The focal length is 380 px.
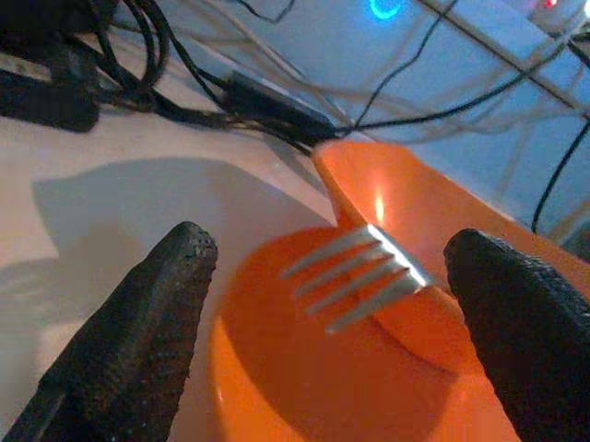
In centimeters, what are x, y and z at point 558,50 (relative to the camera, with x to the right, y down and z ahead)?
(29.7, -19.3, 42.1)

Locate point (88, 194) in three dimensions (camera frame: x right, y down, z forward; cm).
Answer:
(-9.3, -1.1, 16.4)

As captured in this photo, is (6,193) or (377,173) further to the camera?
(377,173)

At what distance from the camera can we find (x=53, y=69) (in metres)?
0.200

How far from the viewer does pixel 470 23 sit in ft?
1.344

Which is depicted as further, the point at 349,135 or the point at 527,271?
the point at 349,135

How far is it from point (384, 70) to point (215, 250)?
16.27 inches

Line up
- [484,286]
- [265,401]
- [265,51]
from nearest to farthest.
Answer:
[484,286] < [265,401] < [265,51]

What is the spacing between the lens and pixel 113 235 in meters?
0.151

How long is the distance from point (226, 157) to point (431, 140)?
1.033ft

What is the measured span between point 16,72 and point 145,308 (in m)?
0.190

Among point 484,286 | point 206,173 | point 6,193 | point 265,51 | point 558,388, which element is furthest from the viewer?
point 265,51

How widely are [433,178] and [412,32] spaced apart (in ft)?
0.761

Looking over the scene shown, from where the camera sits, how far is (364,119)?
47.4 centimetres

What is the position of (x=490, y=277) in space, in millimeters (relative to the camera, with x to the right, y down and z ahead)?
(43, 13, 82)

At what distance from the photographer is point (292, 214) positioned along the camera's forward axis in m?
0.264

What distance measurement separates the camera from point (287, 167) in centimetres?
33.9

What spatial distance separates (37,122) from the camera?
19.6cm

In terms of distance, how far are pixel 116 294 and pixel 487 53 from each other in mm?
486

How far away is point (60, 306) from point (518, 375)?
126mm

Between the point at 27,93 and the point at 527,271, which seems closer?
the point at 527,271

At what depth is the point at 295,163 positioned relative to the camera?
14.03 inches

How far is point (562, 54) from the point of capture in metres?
0.425
